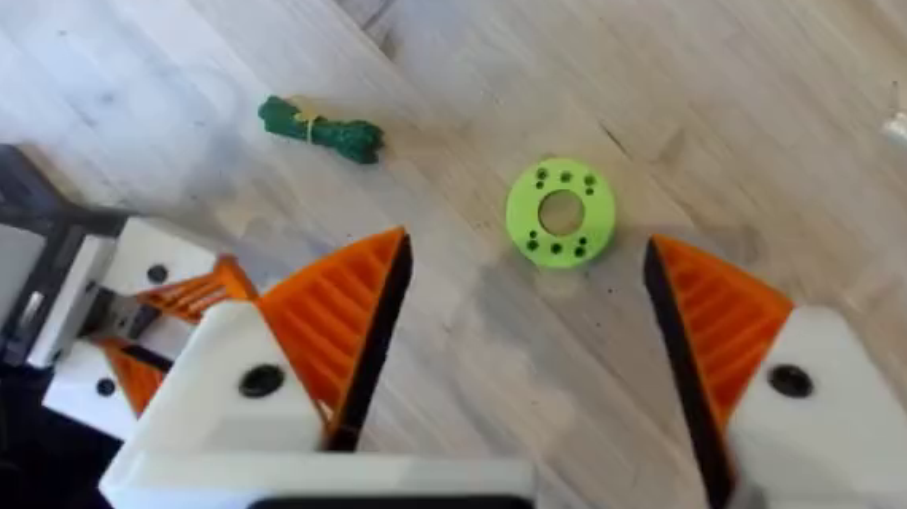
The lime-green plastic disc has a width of 3 inches.
